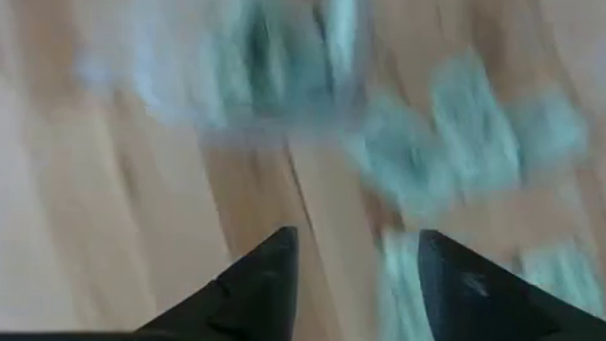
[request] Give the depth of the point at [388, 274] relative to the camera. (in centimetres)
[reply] About 20.4 centimetres.
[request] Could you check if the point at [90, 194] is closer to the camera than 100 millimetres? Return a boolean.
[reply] False
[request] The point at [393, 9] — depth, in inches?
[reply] 8.3 inches, roughly.
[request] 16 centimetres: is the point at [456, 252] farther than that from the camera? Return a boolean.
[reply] False
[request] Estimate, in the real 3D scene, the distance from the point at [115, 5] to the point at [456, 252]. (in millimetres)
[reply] Roughly 212 millimetres.
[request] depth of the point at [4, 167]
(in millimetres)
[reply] 227 millimetres.
